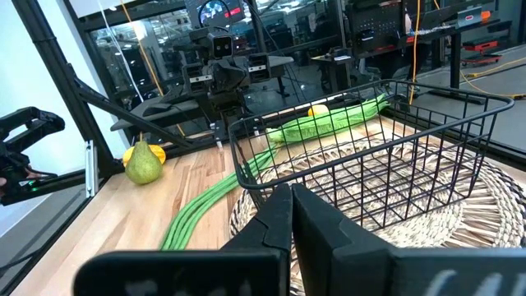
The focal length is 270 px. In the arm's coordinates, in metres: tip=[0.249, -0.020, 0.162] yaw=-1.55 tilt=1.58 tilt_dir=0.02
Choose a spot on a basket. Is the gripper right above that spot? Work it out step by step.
Basket: pixel (400, 181)
Spot straight below the gripper: below the picture
Gap right in the picture ≈ 0.150 m
Gap up in the picture ≈ 0.249 m
Picture right, in the arm's axes = (cos(yaw), sin(yaw)) = (cos(-1.55), sin(-1.55)) = (0.021, -1.000)
Picture up, in the arm's axes = (-sin(yaw), cos(yaw)) = (1.000, 0.021)
Move = gap right · picture right + gap up · picture up = 0.150 · (0.021, -1.000) + 0.249 · (1.000, 0.021) = (0.252, -0.145) m
Target = tip + move = (0.249, -0.020) + (0.252, -0.145) = (0.501, -0.165) m
Distance to move = √(0.252² + (-0.145)²) = 0.291 m
Lined up (within 0.02 m)? 0.291 ≥ 0.02, so no
